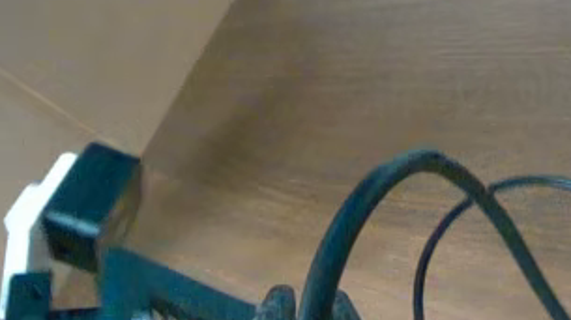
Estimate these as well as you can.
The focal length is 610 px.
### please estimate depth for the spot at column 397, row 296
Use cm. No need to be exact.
51 cm

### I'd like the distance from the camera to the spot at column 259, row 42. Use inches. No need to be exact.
36 in

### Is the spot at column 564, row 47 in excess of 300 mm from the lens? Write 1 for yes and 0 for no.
1

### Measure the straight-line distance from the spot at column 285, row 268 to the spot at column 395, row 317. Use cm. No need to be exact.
15 cm

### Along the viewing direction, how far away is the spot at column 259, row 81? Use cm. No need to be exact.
85 cm

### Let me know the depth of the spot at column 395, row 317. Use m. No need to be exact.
0.50 m

